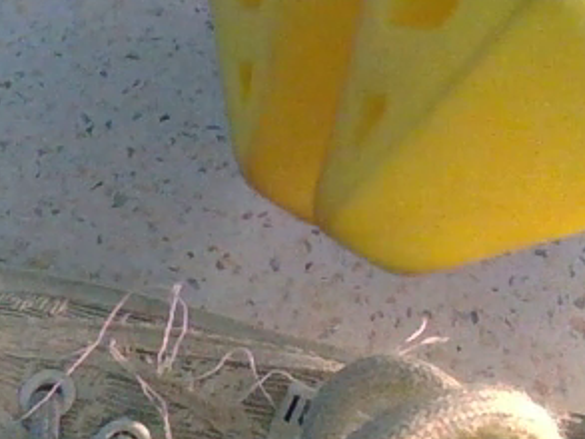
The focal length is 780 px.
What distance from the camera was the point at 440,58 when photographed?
61mm

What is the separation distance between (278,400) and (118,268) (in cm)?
7.6

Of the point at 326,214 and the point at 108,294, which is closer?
the point at 326,214

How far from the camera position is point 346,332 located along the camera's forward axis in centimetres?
18.6

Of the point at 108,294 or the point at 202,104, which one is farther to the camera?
the point at 202,104

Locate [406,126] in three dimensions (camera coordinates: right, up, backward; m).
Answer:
(0.010, 0.008, -0.065)

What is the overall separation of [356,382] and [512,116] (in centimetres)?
4.2

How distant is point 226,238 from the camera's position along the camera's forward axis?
0.20 m

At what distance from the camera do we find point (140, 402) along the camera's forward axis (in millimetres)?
126

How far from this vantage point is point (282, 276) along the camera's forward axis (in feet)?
0.63

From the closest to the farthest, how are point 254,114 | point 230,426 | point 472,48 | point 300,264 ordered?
point 472,48 < point 254,114 < point 230,426 < point 300,264

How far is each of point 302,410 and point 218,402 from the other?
0.045ft

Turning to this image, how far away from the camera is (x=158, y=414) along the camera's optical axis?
12.4 centimetres

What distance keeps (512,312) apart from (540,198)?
0.13m

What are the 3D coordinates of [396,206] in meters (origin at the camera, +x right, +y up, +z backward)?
(0.010, 0.001, -0.073)

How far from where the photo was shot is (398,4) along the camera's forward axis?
6.7 cm

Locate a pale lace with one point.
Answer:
(454, 436)

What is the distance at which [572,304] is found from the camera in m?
0.19
